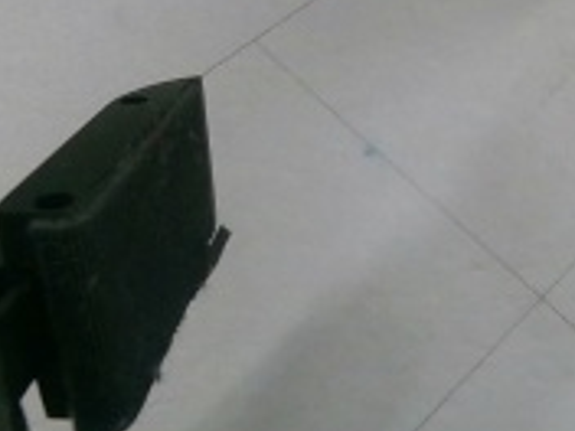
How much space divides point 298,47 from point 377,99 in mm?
25

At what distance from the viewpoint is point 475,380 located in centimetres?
13.5

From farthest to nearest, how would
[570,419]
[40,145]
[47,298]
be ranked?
[40,145] → [570,419] → [47,298]

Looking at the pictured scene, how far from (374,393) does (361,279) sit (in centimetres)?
2.4

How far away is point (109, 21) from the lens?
18.4 cm

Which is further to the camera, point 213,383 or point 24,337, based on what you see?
point 213,383

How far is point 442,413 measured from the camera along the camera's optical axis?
5.25 inches

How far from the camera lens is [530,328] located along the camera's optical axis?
0.456ft

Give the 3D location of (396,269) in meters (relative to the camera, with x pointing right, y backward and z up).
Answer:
(0.023, -0.148, -0.011)

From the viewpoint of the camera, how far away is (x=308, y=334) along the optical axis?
14.3cm

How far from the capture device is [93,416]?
87 mm

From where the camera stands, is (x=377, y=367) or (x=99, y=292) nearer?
(x=99, y=292)

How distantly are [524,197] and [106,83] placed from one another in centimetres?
10.1

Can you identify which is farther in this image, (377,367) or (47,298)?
(377,367)

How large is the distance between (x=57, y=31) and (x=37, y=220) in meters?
0.118

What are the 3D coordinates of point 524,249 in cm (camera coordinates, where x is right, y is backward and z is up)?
(5.1, -14.7, -0.7)

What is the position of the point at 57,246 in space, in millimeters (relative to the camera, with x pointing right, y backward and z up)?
(-23, -78, -3)

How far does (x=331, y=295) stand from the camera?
5.76 inches

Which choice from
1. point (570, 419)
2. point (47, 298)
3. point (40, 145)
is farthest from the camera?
point (40, 145)

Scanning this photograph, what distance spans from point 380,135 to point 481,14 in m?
0.046

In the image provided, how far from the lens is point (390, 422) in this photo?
13.4cm

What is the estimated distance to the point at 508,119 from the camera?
0.162m
